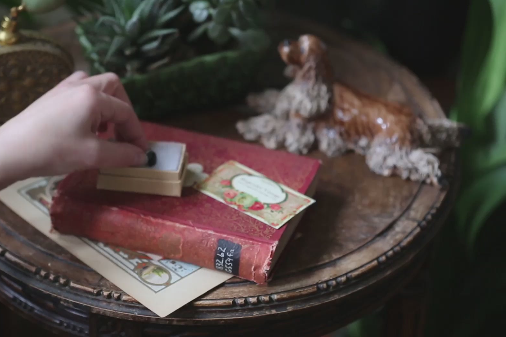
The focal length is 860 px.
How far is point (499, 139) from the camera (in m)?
0.886
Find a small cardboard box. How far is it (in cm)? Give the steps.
Pixel: (150, 176)
Edge pixels: (97, 187), (186, 163)
Apparent span = √((186 − 97)² + (187 − 163)²) = 92 px
Real span ≈ 7.5 cm
Depth = focal length × real span ÷ apparent span = 860 × 7.5 ÷ 92 = 70.1 cm
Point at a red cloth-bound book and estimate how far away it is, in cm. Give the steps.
Pixel: (189, 211)
Edge pixels: (50, 214), (317, 202)
Apparent span = √((317 − 50)² + (214 − 202)²) = 267 px
Real span ≈ 21.1 cm
Depth = focal length × real span ÷ apparent span = 860 × 21.1 ÷ 267 = 68.0 cm
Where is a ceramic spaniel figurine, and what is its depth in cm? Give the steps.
Pixel: (346, 120)
Edge pixels: (251, 94), (457, 146)
Apparent span = √((457 − 251)² + (146 − 94)²) = 212 px
Real span ≈ 19.5 cm
Depth = focal length × real span ÷ apparent span = 860 × 19.5 ÷ 212 = 79.1 cm
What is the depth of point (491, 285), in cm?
94.3
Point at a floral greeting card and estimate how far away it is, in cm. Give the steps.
Pixel: (253, 194)
Edge pixels: (205, 178), (301, 210)
Apparent span = √((301 − 205)² + (210 − 178)²) = 101 px
Real span ≈ 8.3 cm
Depth = focal length × real span ÷ apparent span = 860 × 8.3 ÷ 101 = 70.7 cm
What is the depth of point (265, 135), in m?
0.809
